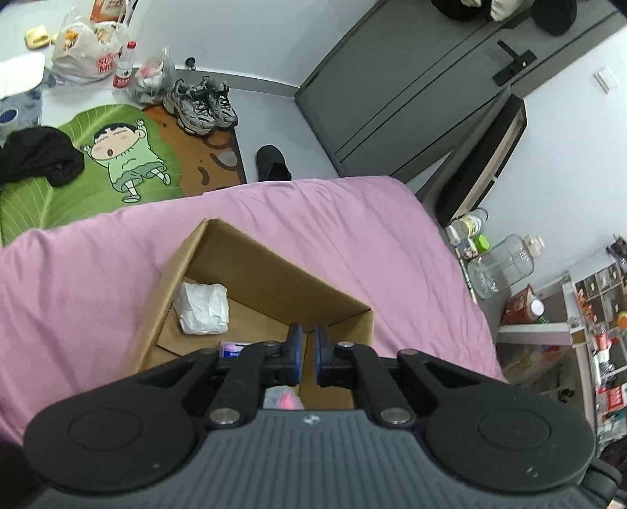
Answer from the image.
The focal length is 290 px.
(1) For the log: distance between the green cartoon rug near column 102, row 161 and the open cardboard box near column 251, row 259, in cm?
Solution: Approximately 78.3cm.
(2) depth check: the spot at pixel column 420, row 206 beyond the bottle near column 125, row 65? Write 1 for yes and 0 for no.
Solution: 0
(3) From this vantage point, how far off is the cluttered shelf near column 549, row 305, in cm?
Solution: It's about 74.4cm away.
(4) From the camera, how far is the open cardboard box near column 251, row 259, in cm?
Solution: 21.4cm or so.
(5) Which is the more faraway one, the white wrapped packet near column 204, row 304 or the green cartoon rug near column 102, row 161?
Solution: Probably the green cartoon rug.
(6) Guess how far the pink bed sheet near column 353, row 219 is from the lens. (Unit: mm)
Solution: I'd estimate 425mm.
